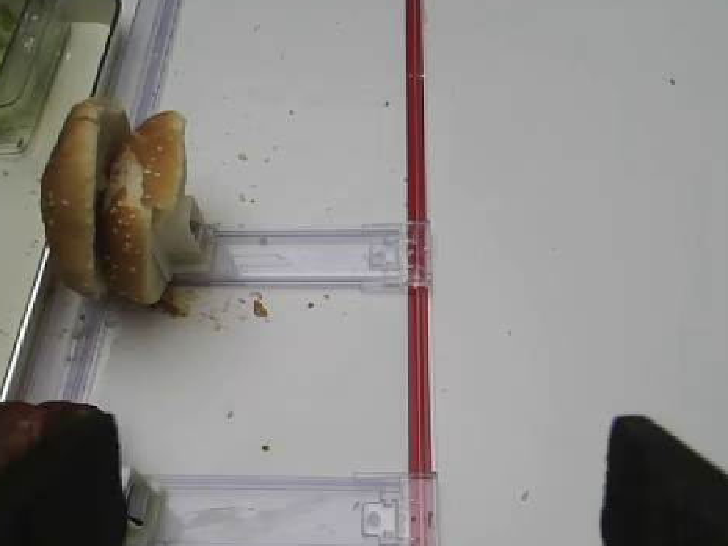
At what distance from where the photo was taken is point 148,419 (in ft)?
1.173

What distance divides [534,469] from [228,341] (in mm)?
156

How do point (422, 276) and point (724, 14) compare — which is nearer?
point (422, 276)

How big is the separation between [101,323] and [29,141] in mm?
137

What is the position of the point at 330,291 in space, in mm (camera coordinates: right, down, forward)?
(-17, 9, 391)

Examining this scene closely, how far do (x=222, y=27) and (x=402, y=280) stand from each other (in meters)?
0.228

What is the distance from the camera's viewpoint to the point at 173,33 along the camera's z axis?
1.641 feet

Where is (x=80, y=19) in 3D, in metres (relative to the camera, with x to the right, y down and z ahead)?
(-0.184, -0.165, 0.500)

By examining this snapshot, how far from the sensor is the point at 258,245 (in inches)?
16.06

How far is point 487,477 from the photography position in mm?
336

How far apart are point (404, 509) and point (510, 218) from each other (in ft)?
0.541

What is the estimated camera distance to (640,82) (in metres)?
0.460

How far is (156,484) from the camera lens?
0.340m

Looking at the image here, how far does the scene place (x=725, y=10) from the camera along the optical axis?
0.491 metres

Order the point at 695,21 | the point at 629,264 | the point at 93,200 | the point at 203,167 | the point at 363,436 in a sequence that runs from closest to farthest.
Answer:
1. the point at 93,200
2. the point at 363,436
3. the point at 629,264
4. the point at 203,167
5. the point at 695,21

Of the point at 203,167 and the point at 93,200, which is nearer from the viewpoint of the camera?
the point at 93,200

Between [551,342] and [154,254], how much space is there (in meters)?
0.190

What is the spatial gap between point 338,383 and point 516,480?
9.2cm

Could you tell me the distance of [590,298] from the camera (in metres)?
0.382

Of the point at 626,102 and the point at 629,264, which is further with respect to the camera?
the point at 626,102

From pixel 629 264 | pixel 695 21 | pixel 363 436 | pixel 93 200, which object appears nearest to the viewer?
pixel 93 200

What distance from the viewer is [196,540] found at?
0.327 meters

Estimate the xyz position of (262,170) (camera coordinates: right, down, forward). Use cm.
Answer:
(-5.8, -5.9, 43.6)
